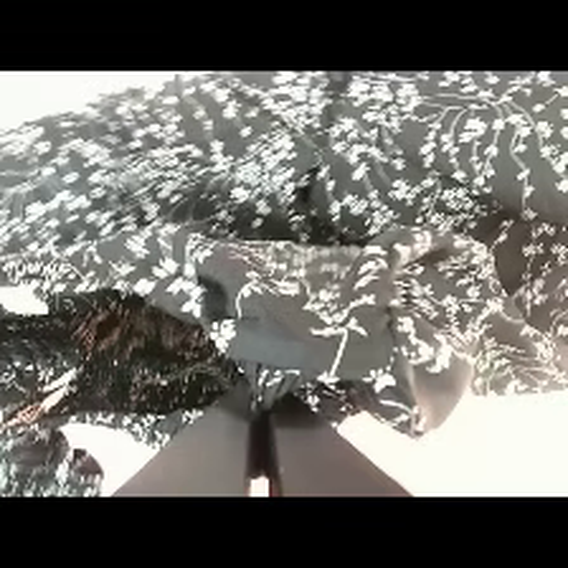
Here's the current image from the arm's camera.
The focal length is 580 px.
**Please tell me the depth of the spot at (330, 442) as seen from the camera. Use inches.**
Depth: 5.0 inches.

**How far does the spot at (330, 442) sit from the spot at (341, 462)? Use inches.**
roughly 0.4 inches

**Depth estimate for the spot at (341, 462), please. Use inches.**
Depth: 4.6 inches.

**Compute the depth of the spot at (297, 462) in camera coordinates. Use inches.**
It's about 4.6 inches away.

